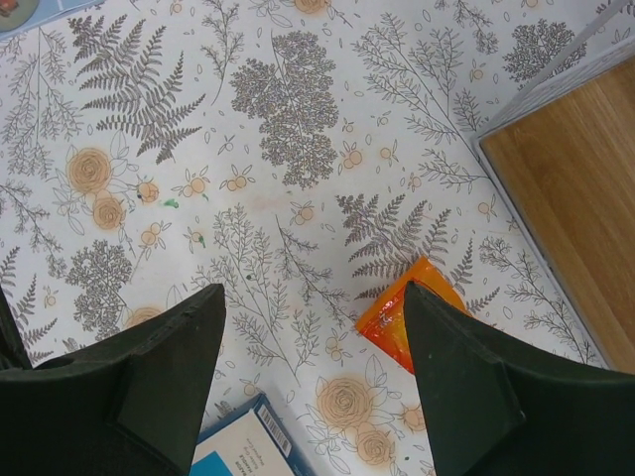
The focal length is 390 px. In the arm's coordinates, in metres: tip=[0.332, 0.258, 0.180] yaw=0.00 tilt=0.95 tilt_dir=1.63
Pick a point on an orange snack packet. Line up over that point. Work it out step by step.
Orange snack packet: at (382, 324)
Spot straight below the gripper: (331, 282)
Gap right in the image ≈ 0.038 m
Gap up in the image ≈ -0.030 m
Image right, in the arm's axes = (cos(yaw), sin(yaw)) = (cos(0.00), sin(0.00)) = (1.000, 0.000)
Image up, in the arm's axes = (-sin(yaw), cos(yaw)) = (0.000, 1.000)
Move = gap right × image right + gap up × image up = 0.038 × (1.000, 0.000) + (-0.030) × (0.000, 1.000) = (0.038, -0.030) m
Goal = tip + move = (0.332, 0.258) + (0.038, -0.030) = (0.370, 0.228) m
Distance to move = √(0.038² + (-0.030)²) = 0.048 m
Lined up to begin with (within 0.02 m)? 0.048 ≥ 0.02, so no
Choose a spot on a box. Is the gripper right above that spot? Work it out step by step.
Box: at (250, 443)
Spot straight below the gripper: (331, 282)
Gap right in the image ≈ -0.056 m
Gap up in the image ≈ -0.114 m
Image right, in the arm's axes = (cos(yaw), sin(yaw)) = (cos(0.00), sin(0.00)) = (1.000, 0.000)
Image up, in the arm's axes = (-sin(yaw), cos(yaw)) = (0.000, 1.000)
Move = gap right × image right + gap up × image up = -0.056 × (1.000, 0.000) + (-0.114) × (0.000, 1.000) = (-0.056, -0.114) m
Goal = tip + move = (0.332, 0.258) + (-0.056, -0.114) = (0.276, 0.144) m
Distance to move = √((-0.056)² + (-0.114)²) = 0.127 m
Lined up (within 0.02 m)? 0.127 ≥ 0.02, so no
